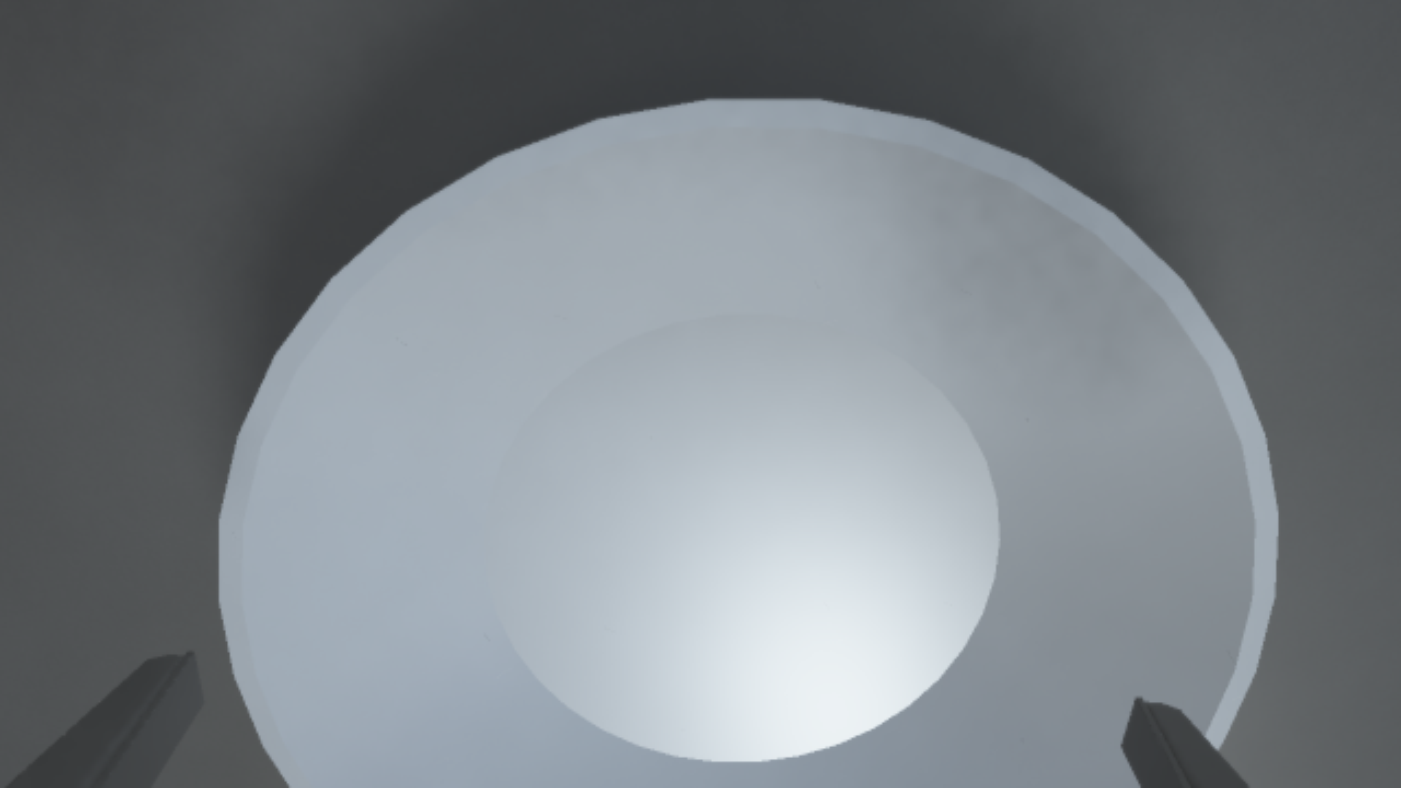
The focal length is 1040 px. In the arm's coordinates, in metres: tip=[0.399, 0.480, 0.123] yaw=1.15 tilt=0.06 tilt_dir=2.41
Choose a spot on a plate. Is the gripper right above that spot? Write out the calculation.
Plate: at (745, 476)
Where the gripper would land: (671, 514)
Error right in the picture ~ 0.011 m
Error up in the picture ~ 0.007 m
Picture right, in the arm's axes = (cos(yaw), sin(yaw)) = (cos(1.15), sin(1.15)) = (0.408, 0.913)
Picture up, in the arm's axes = (-sin(yaw), cos(yaw)) = (-0.913, 0.408)
Move = error right * picture right + error up * picture up = 0.011 * (0.408, 0.913) + 0.007 * (-0.913, 0.408) = (-0.002, 0.013) m
New position = tip + move = (0.399, 0.480) + (-0.002, 0.013) = (0.397, 0.493) m
Length of the move = sqrt((-0.002)**2 + 0.013**2) = 0.013 m
Lined up (within 0.02 m)? 0.013 < 0.02, so yes
